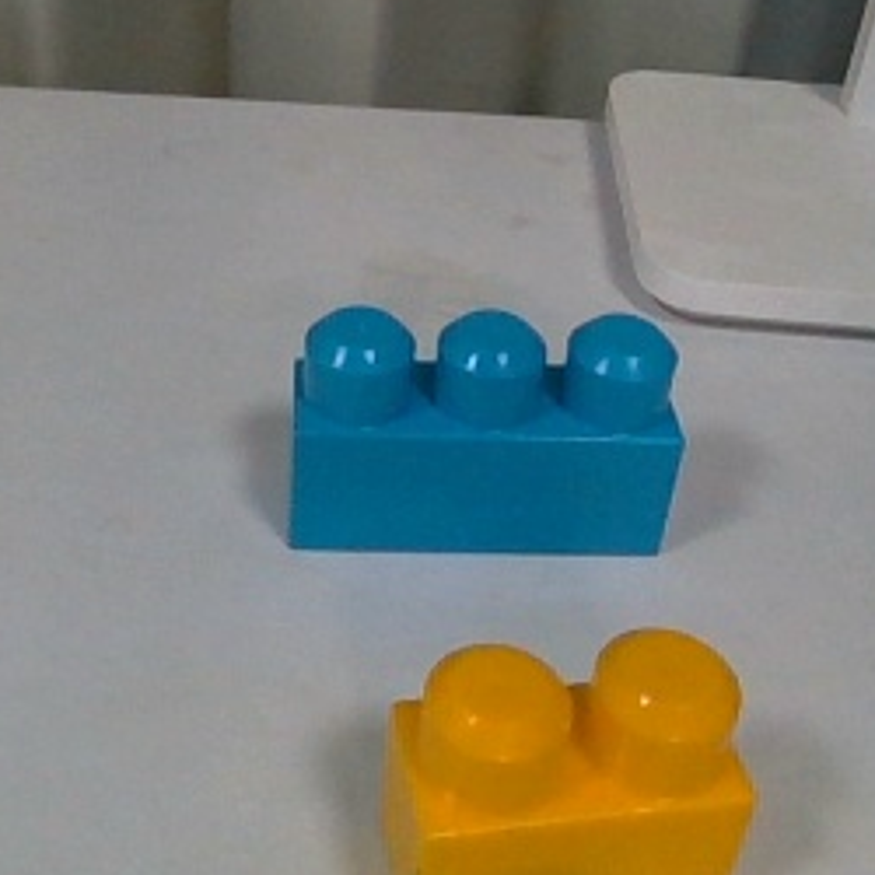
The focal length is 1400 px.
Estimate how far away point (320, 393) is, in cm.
33.5
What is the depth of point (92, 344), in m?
0.429
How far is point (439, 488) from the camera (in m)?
0.345
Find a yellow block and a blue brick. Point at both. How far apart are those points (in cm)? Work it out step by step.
Yellow block: pixel (551, 810), depth ≈ 24.7 cm
Blue brick: pixel (495, 446), depth ≈ 33.8 cm
Offset in the image plane ≈ 5.8 cm
Depth offset = 33.8 − 24.7 = 9.1 cm
Total distance = √(offset in the image plane² + depth offset²) = √(5.8² + 9.1²) = 10.8 cm
